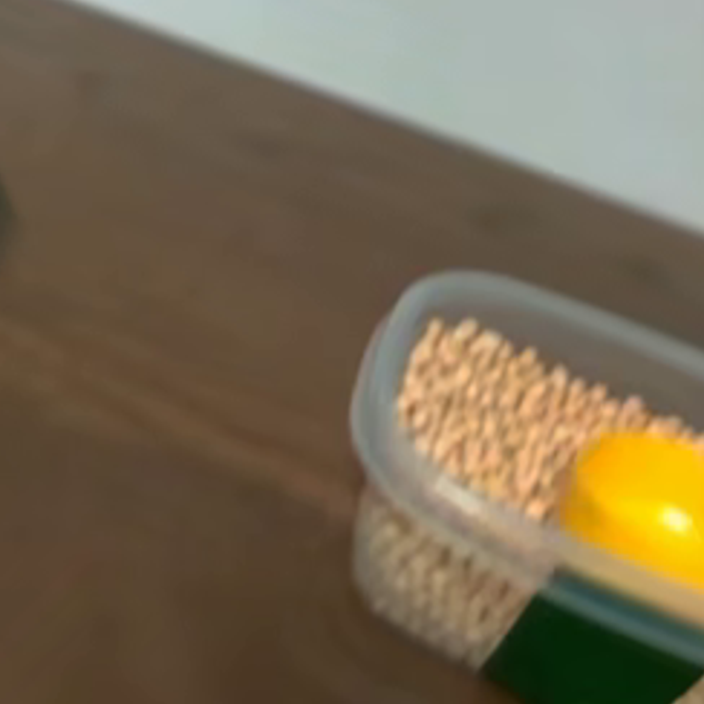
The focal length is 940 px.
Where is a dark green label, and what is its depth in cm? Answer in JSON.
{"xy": [601, 656], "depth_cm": 24.4}
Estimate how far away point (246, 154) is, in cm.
50.7
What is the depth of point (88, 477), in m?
0.301
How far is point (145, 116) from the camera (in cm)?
51.7
